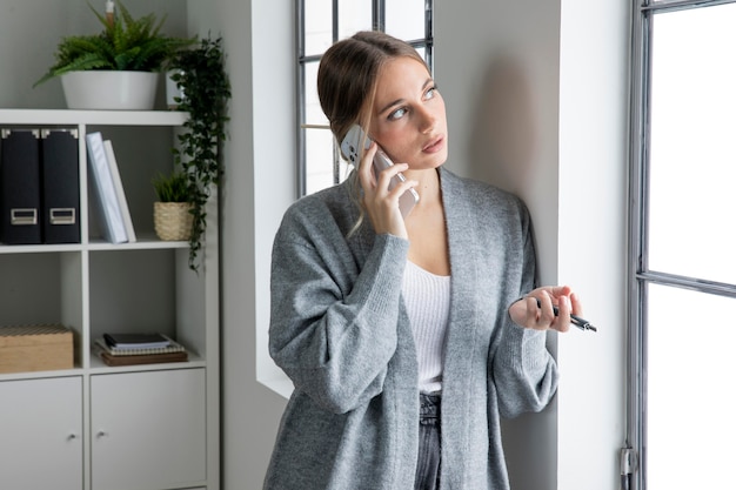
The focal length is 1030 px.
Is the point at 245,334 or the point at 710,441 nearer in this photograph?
the point at 710,441

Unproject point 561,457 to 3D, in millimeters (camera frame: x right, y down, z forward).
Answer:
(312, 343, 1659)

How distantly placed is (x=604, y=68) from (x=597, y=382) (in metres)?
0.51

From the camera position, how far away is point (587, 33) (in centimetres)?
162

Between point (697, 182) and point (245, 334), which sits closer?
point (697, 182)

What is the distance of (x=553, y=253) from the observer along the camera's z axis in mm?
1646

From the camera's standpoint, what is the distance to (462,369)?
1647 millimetres

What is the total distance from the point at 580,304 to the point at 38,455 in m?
2.14

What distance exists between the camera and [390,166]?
1637 mm

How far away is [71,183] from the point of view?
3078mm

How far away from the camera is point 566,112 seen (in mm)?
1612

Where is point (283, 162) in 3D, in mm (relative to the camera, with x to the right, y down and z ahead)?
(-238, -233, 2914)

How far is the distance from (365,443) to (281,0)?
1.62 meters

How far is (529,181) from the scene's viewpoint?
1.71 m

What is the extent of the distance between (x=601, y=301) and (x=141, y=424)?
1931mm

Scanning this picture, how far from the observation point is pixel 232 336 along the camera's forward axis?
3.13 m

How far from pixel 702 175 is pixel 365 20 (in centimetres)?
127

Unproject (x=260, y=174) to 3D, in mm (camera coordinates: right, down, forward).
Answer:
(-300, -197, 2869)

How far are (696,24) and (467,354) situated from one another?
61cm

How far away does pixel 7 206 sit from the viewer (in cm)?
303

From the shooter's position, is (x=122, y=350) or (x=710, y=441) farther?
(x=122, y=350)
